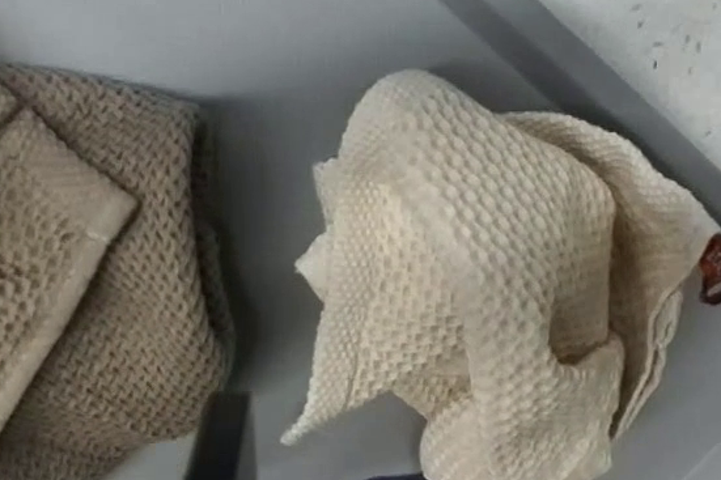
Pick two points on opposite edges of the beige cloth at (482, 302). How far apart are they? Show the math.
Real size ~ 14.2 cm
Endpoints: (425, 475), (545, 114)
Size in pixels = sqrt((545 - 425)**2 + (475 - 114)**2) = 380 px
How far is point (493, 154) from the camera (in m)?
0.292
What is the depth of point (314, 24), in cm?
32.6
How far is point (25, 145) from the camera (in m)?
0.301
